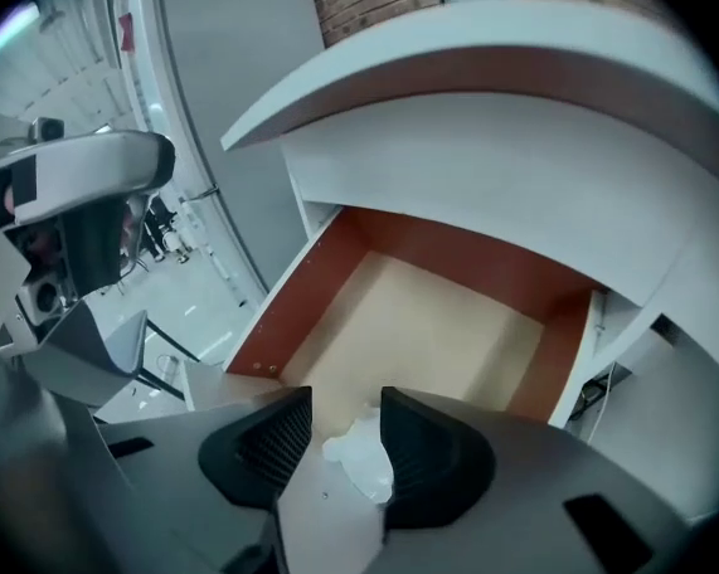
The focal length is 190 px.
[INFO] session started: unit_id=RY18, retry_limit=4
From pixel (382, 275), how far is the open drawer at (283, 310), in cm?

about 15.1 centimetres

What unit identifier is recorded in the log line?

The recorded unit identifier is RY18.

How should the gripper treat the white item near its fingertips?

Grip it gently and steadily.

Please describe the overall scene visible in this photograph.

A gripper with two dark, ridged fingers is positioned in front of a white piece of furniture with an open drawer, and a small white item is near its fingertips. The drawer has reddish-brown inner sides and a light beige base. A grey chair and a bright room with a pale floor are visible to the left.

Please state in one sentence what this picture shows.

The picture shows a gripper with a white item near its fingertips, facing an open drawer in a white piece of furniture.

